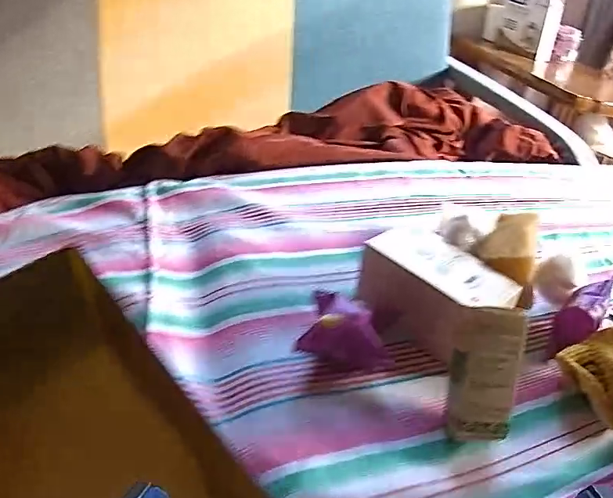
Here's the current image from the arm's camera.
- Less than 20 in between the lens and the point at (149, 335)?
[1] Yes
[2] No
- [1]
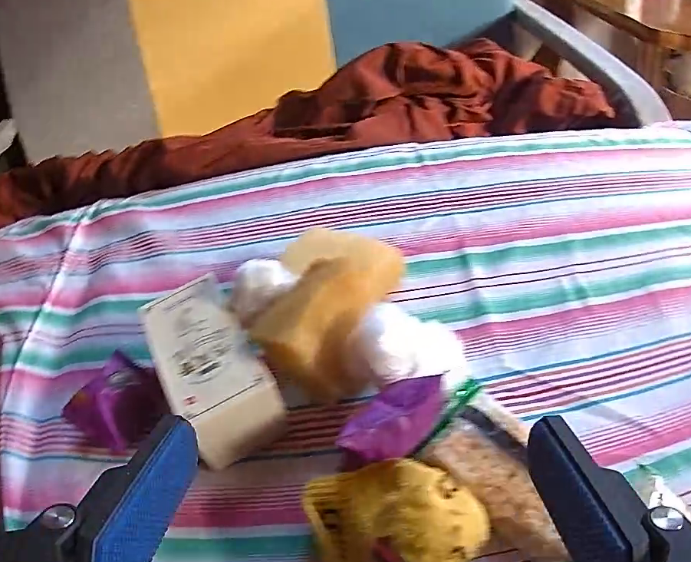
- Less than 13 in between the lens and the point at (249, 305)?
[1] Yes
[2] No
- [1]
